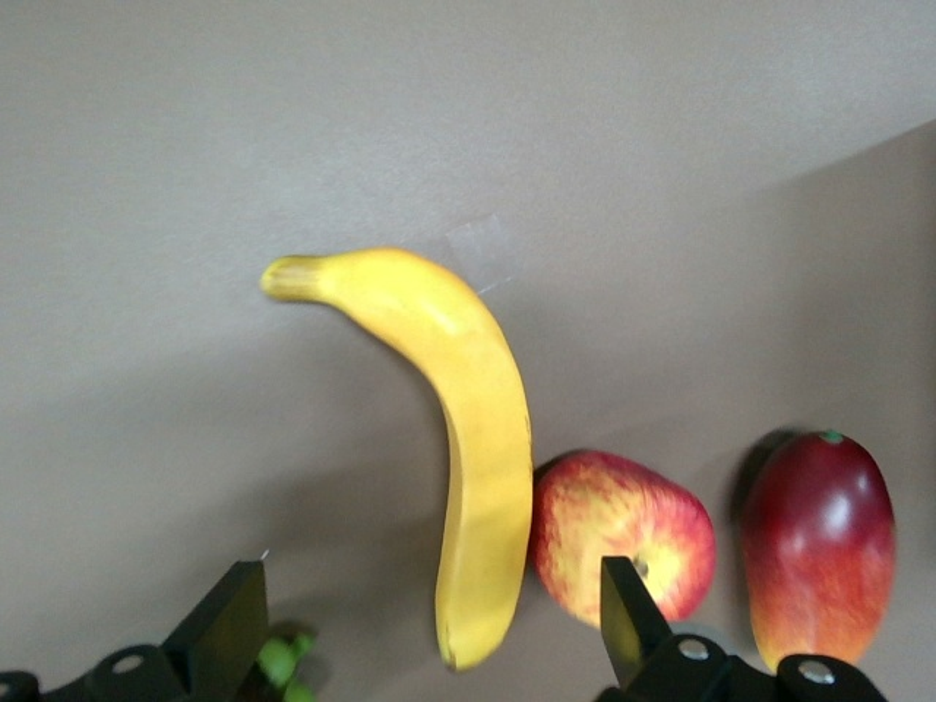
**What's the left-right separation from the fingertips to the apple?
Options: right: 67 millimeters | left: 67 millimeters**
right: 67 millimeters

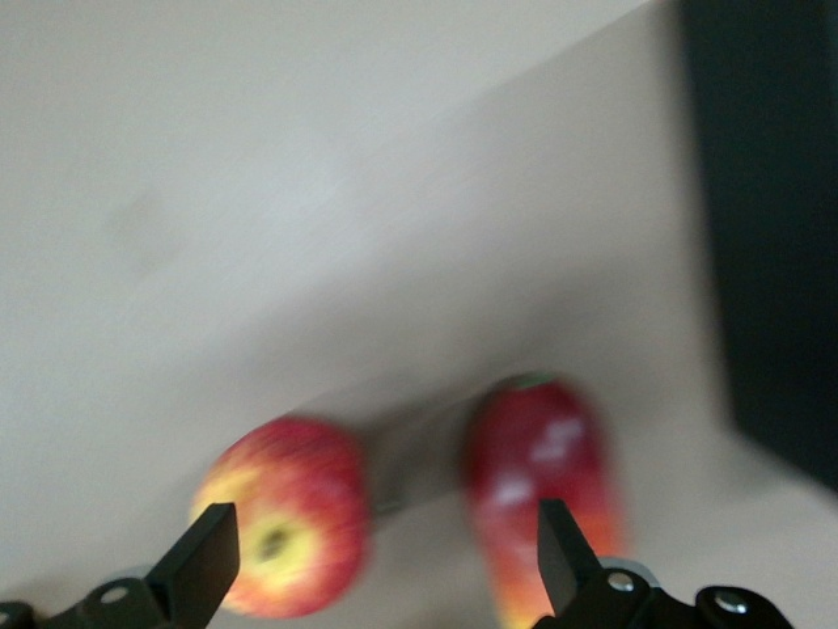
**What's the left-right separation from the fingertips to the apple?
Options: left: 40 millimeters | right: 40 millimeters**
left: 40 millimeters

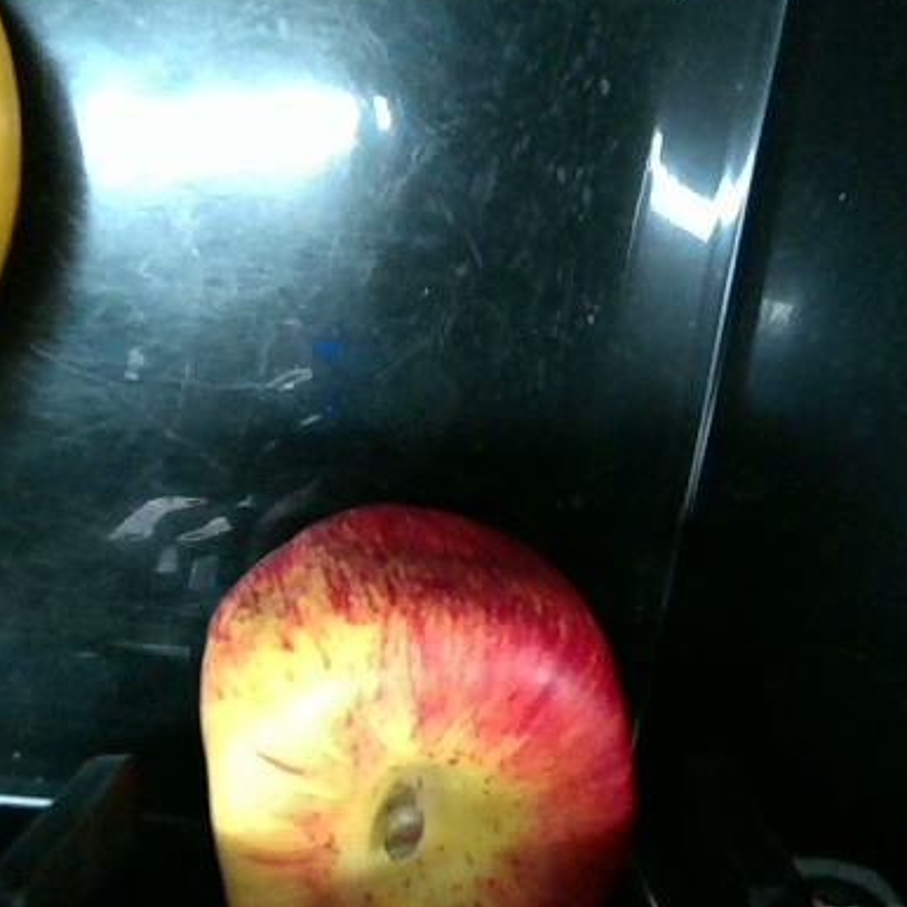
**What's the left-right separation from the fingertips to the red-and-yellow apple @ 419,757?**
Right: 3 millimeters.

